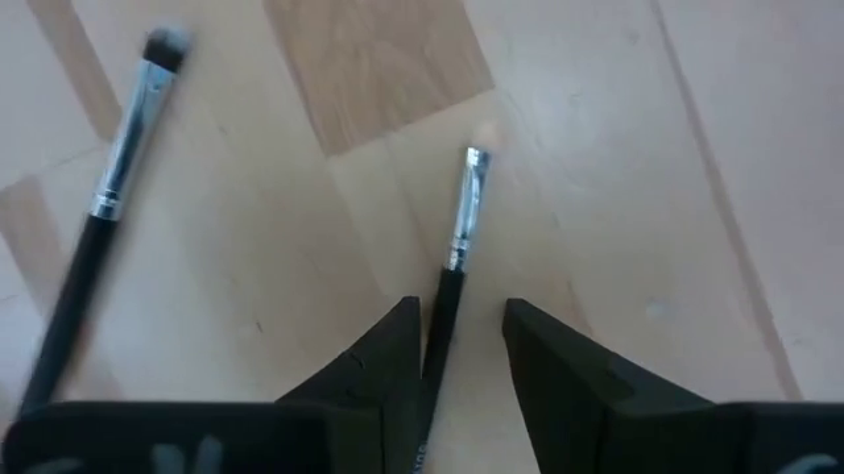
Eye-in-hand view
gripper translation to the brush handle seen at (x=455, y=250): 3mm left, 15mm up, 5mm forward
